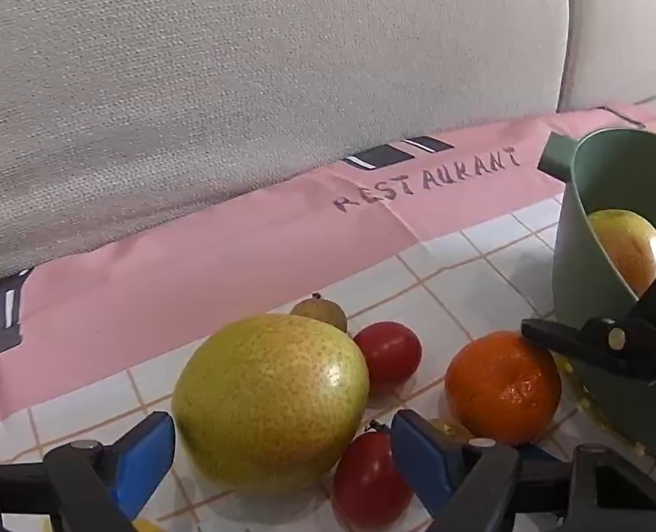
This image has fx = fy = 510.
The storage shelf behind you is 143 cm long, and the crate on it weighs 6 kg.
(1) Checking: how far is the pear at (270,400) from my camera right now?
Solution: 14.6 cm
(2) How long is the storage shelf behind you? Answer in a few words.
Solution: 143 cm
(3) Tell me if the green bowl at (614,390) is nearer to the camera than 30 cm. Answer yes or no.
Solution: yes
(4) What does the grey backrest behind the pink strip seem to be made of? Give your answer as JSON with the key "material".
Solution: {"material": "woven fabric"}
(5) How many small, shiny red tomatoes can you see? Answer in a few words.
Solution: Two red tomatoes
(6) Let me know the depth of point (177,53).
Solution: 26.3 cm
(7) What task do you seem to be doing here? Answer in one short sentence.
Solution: I seem to be gathering produce into a container.
